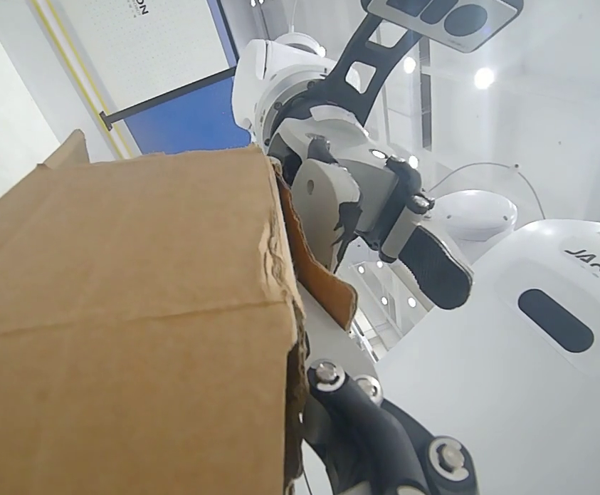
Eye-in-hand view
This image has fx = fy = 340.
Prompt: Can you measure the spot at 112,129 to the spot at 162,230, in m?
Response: Roughly 3.223 m in a straight line.

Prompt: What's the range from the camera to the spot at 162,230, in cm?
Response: That's 7.6 cm.

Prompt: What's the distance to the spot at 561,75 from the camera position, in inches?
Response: 147.6 in or so.

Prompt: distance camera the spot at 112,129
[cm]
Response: The spot at 112,129 sits about 276.7 cm away.

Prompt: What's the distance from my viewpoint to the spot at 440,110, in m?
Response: Roughly 5.312 m from the viewpoint.

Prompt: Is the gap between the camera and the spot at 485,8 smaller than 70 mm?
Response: No.

